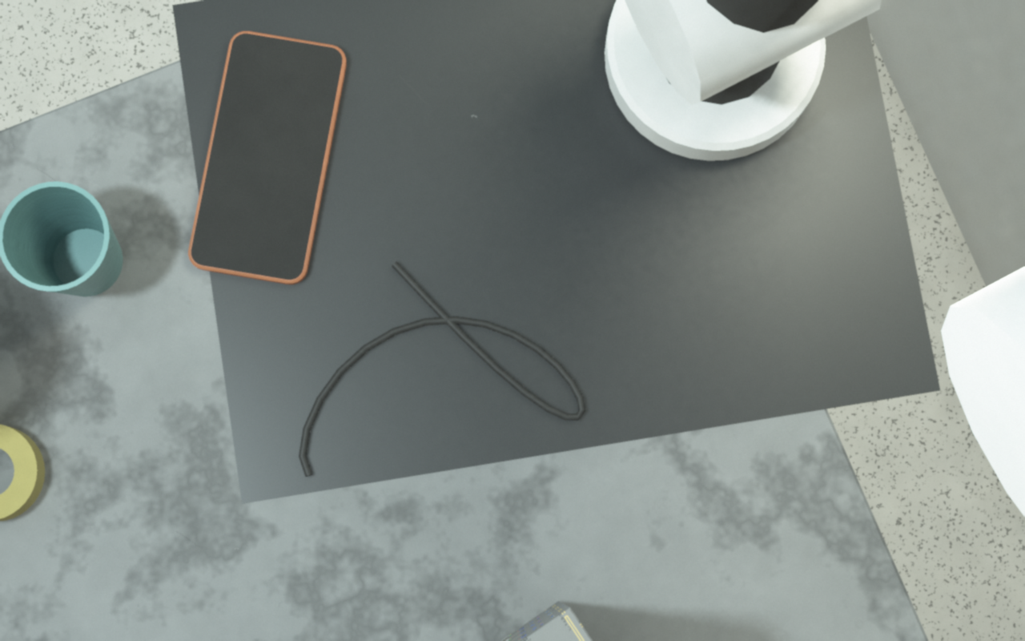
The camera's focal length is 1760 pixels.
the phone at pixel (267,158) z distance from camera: 44.1 in
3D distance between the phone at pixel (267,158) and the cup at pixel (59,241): 5.6 in
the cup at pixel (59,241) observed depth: 44.0 in
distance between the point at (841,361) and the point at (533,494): 8.4 in
